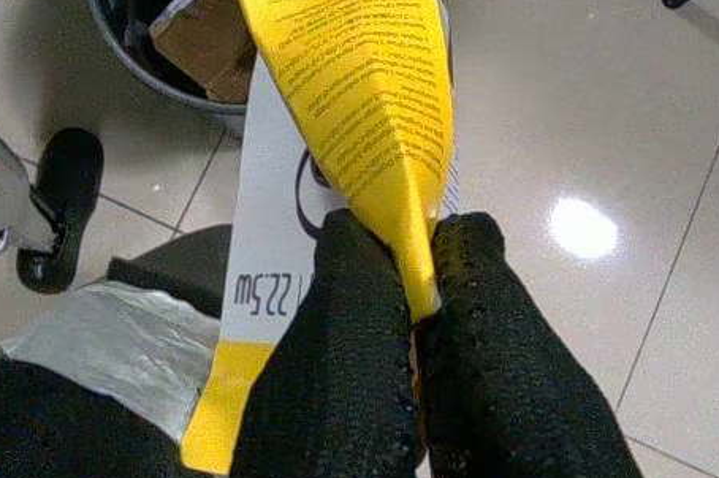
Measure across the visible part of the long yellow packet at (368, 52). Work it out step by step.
True size ≈ 3.3 cm
Edges: (272, 76), (446, 34)
Apparent size = sqrt((446 - 272)^2 + (76 - 34)^2) = 179 px
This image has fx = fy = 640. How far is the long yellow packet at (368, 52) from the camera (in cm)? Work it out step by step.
Depth = focal length * true size / apparent size = 640 * 3.3 / 179 = 11.8 cm
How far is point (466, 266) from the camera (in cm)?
8.2
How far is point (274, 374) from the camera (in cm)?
6.5
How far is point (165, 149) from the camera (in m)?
0.716
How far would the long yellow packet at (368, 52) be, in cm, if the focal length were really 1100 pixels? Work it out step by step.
Depth = focal length * true size / apparent size = 1100 * 3.3 / 179 = 20.3 cm
